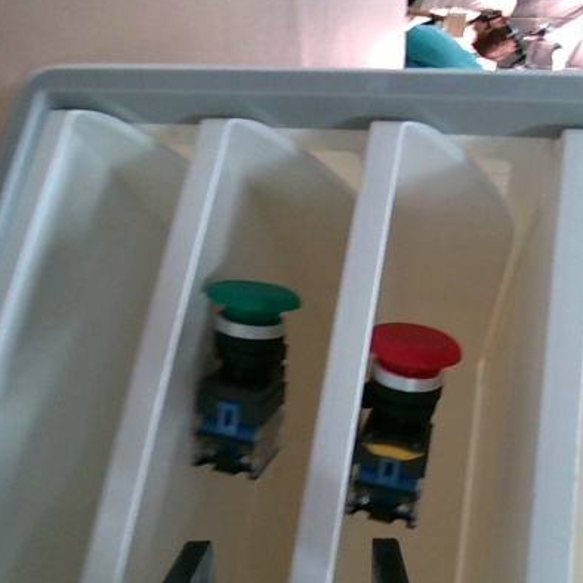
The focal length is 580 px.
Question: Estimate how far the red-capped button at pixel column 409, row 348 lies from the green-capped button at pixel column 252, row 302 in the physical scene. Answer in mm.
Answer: 64 mm

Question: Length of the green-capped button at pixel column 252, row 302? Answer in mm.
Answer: 33 mm

